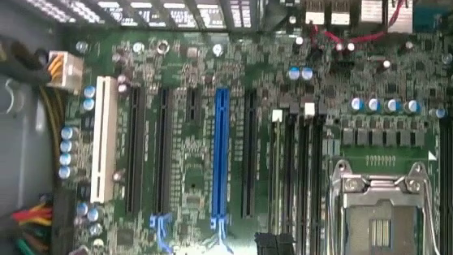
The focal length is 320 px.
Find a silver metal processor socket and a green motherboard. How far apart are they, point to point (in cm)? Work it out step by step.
Silver metal processor socket: pixel (379, 227), depth: about 22.7 cm
Green motherboard: pixel (195, 170), depth: about 23.0 cm
Gap in the image plane: about 13.8 cm
Depth gap = 23.0 - 22.7 = 0.3 cm
Total distance = sqrt(gap in the image plane^2 + depth gap^2) = sqrt(13.8^2 + 0.3^2) = 13.8 cm
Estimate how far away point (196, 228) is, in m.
0.227
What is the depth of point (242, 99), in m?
0.233
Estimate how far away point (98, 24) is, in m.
0.226
